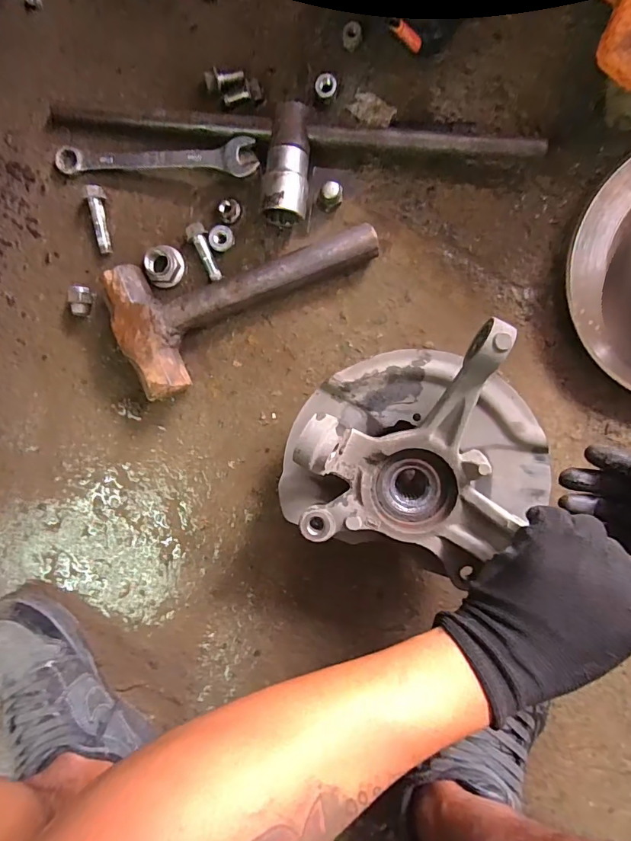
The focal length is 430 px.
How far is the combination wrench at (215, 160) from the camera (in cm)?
41.6
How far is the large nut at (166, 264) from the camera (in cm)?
43.1
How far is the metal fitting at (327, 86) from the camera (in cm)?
40.2
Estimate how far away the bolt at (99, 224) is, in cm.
43.2
